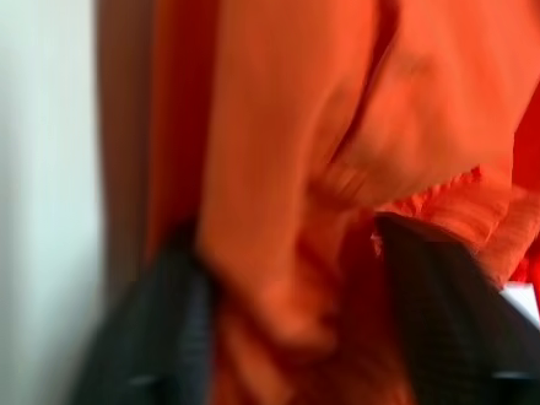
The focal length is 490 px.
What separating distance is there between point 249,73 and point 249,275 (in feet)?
0.099

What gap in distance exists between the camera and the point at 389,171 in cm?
8.6

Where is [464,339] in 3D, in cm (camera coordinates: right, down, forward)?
(2.6, 1.8, 6.7)

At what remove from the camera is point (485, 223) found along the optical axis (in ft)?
0.379

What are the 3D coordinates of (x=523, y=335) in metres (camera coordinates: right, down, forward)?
(0.034, 0.018, 0.068)

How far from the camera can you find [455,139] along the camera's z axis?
0.300 ft

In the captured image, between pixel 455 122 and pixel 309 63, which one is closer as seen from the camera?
pixel 309 63

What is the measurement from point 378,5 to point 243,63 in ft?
0.084

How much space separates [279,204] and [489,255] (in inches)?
2.41

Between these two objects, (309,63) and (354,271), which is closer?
(309,63)

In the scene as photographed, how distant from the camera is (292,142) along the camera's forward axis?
68 millimetres

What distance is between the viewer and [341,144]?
0.080m

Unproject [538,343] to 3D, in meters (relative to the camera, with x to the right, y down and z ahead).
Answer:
(0.036, 0.019, 0.067)

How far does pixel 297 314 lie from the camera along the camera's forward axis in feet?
0.273

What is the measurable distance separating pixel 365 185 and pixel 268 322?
2.9cm

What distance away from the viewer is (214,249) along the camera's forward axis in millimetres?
73

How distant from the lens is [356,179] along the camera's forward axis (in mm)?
84

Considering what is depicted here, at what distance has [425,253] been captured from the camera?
0.080 metres

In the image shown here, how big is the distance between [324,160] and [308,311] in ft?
0.087
